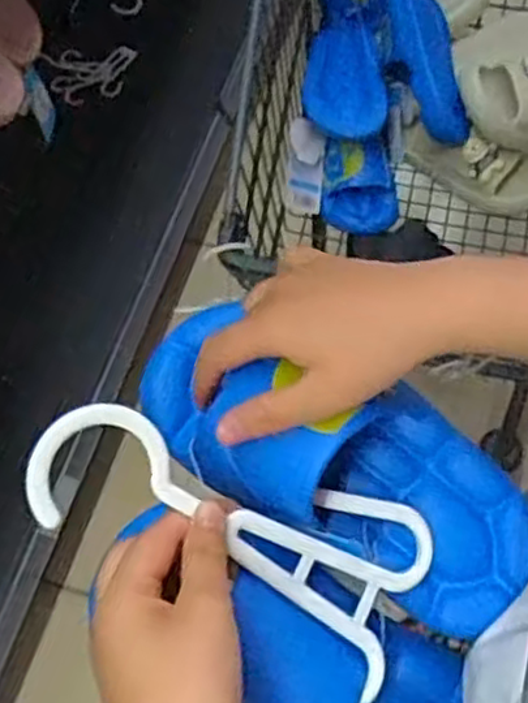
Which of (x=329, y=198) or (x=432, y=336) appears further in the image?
(x=329, y=198)

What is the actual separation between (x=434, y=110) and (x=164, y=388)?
58.1 cm

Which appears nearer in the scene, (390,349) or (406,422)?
(390,349)

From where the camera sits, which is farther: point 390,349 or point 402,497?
point 402,497

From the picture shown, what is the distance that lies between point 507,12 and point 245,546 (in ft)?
2.94

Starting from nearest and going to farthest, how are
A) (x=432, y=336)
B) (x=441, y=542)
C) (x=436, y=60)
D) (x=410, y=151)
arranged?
1. (x=432, y=336)
2. (x=441, y=542)
3. (x=436, y=60)
4. (x=410, y=151)

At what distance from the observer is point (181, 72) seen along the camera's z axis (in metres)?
1.65

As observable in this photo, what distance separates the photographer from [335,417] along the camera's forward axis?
391 millimetres

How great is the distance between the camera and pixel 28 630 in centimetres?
133.1

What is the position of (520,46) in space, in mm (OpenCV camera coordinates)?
(359, -425, 1060)

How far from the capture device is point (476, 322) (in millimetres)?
375

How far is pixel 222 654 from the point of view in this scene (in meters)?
0.35

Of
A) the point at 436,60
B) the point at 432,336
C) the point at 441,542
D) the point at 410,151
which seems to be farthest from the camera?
the point at 410,151

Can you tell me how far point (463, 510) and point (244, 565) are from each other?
121mm

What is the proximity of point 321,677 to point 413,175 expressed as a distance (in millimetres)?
716

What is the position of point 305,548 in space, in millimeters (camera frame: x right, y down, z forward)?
(22, 93, 413)

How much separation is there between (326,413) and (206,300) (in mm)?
445

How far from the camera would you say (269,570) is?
0.41 meters

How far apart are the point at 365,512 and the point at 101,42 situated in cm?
138.9

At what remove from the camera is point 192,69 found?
1.65 meters

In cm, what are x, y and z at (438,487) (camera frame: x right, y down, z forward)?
(9.4, 7.1, 44.4)

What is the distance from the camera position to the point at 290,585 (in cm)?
41.0

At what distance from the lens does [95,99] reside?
1.38m
